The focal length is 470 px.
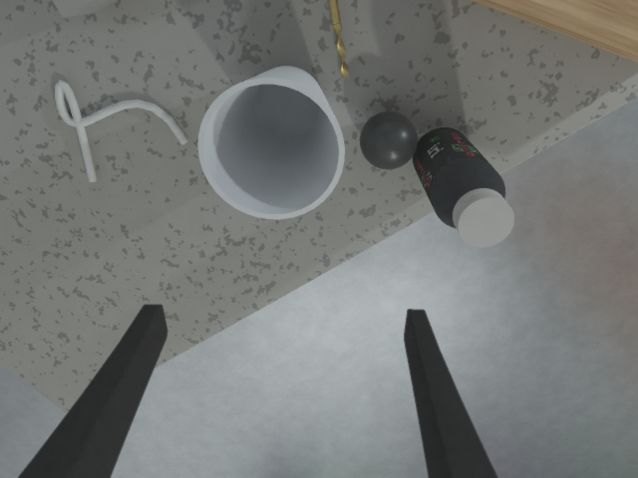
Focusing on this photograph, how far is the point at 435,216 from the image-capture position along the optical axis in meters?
1.360

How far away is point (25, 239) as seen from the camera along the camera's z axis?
39.1cm

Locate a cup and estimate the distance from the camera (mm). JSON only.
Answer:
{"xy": [272, 144], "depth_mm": 326}

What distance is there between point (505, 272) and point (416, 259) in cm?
28.4

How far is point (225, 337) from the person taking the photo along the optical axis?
158.4 cm

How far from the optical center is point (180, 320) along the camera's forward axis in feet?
1.406

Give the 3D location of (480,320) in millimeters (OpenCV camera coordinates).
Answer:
(530, 265, 1536)

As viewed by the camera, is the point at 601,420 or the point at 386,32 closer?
the point at 386,32

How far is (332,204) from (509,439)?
5.896ft

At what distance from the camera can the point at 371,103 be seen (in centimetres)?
33.4

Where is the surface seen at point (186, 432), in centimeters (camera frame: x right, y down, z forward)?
(-50.5, 74.2, 181.2)

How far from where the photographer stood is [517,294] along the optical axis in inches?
58.45

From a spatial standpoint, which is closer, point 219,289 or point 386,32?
point 386,32

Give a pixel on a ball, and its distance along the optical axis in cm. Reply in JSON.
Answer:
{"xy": [388, 140], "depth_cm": 30.7}

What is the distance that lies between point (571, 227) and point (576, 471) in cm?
114.7

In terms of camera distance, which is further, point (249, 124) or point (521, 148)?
point (521, 148)

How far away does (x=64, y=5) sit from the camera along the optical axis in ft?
0.889

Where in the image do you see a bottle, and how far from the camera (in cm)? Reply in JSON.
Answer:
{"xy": [463, 187], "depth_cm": 26.3}

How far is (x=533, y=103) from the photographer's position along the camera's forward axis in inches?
13.06

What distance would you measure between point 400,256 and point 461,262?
7.40 inches
